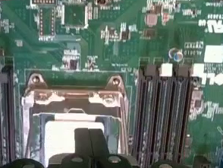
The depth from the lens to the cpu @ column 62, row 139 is 8.5 in.
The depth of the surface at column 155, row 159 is 9.3 in.
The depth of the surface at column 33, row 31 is 7.6 in.
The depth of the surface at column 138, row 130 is 8.9 in.
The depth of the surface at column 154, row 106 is 8.7 in.
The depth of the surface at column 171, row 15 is 8.0 in.
